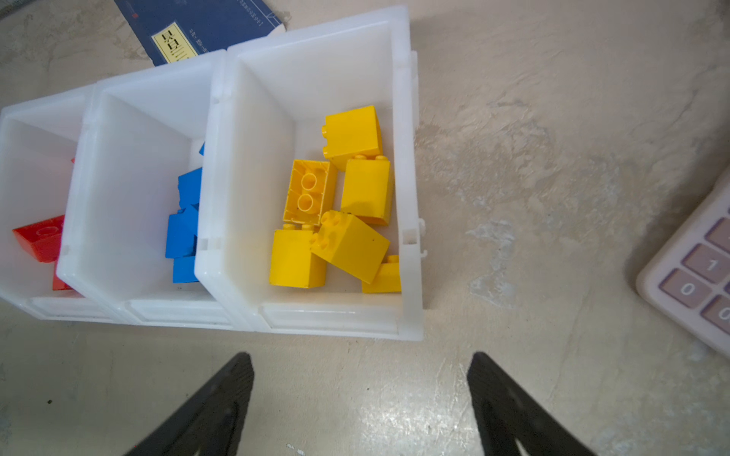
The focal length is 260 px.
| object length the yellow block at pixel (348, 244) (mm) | 47 |
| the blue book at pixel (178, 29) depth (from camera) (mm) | 283 |
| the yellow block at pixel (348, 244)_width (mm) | 32 |
